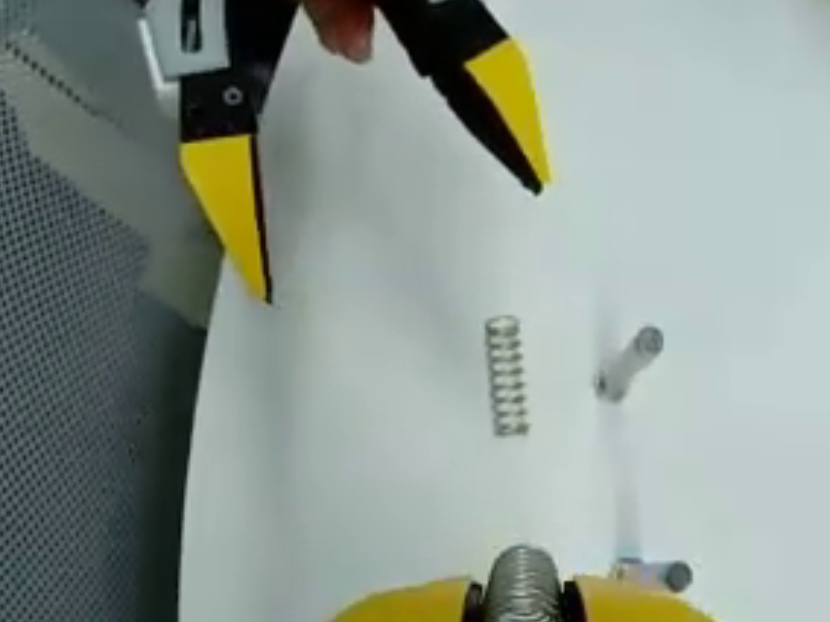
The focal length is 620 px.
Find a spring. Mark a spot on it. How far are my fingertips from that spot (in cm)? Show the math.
Where the fingertips would meet: at (517, 602), depth ≈ 12.5 cm
Spring: at (507, 331), depth ≈ 28.0 cm
Ahead = object depth - fingertip depth = 28.0 - 12.5 = 15.5 cm
Right of the fingertips ≈ 0.0 cm
Down from the fingertips ≈ -5.7 cm
Total distance = sqrt(ahead^2 + right^2 + down^2) = sqrt(15.5^2 + 0.0^2 + (-5.7)^2) = 16.5 cm
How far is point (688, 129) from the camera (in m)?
0.346
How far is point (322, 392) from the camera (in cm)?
26.3
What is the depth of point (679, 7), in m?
0.398
